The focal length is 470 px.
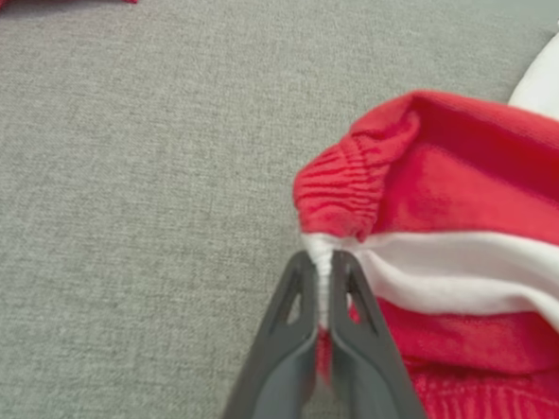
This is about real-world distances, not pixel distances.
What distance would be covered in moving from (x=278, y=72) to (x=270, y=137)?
4.5 cm

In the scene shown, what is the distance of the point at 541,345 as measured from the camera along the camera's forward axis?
9.0cm

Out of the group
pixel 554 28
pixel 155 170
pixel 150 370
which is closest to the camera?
pixel 150 370

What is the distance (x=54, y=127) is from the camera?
0.566 feet

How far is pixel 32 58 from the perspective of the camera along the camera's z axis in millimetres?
198

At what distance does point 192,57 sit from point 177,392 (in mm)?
149

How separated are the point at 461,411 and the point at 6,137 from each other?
166 mm

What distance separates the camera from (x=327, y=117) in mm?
195

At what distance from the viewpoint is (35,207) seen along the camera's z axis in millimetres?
149

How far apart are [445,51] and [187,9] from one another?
13.6 centimetres

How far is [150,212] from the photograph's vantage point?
0.152m

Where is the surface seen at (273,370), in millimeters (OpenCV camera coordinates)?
(-1, 25, 71)

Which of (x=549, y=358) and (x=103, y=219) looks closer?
(x=549, y=358)

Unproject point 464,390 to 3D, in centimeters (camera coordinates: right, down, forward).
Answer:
(4.0, 3.9, 9.5)

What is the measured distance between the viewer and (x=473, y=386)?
0.095m

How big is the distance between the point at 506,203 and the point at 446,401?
1.75 inches

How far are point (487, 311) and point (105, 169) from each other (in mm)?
128

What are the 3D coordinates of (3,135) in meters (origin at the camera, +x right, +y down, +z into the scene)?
(-0.095, -0.026, 0.167)

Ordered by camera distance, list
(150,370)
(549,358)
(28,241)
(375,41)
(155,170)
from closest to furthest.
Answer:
(549,358), (150,370), (28,241), (155,170), (375,41)

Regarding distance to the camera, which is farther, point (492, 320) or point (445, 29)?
point (445, 29)

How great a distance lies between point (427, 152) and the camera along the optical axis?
0.103 m

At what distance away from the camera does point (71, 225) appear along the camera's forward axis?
146 mm
